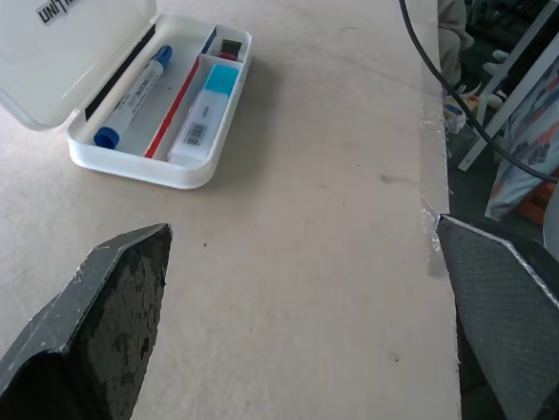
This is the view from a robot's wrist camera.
> What distance separates the spot at pixel column 26, row 77 from the camera?
[a] 34.2 cm
[b] 58.0 cm
[c] 20.2 cm
[c]
> How far into the scene is the spot at pixel column 335, row 328, counting from the camera?
[a] 12.1 cm
[b] 18.1 cm
[c] 27.0 cm
[d] 8.1 cm
[b]
> depth of the thin red stick at column 171, row 110
[a] 25.6 cm
[b] 11.8 cm
[a]
> If I'm looking through this camera, how far away is the spot at pixel column 506, row 110?
[a] 126.7 cm
[b] 47.3 cm
[c] 28.9 cm
[d] 77.4 cm
[a]
> which one closer to camera, the spot at pixel column 198, row 363 or the spot at pixel column 530, row 261?
[a] the spot at pixel column 198, row 363
[b] the spot at pixel column 530, row 261
[b]
